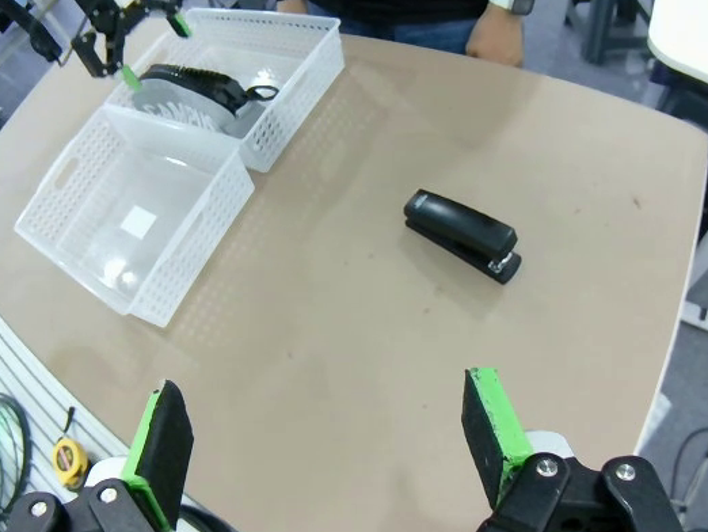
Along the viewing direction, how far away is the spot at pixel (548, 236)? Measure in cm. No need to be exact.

45 cm.

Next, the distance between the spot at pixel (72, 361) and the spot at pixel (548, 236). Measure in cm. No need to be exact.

55 cm.

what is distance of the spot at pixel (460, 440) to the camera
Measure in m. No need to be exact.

0.39 m.

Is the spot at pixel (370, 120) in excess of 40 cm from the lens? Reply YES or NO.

YES.

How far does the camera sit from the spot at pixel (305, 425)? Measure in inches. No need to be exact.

17 in.

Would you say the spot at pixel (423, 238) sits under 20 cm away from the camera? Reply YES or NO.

NO.

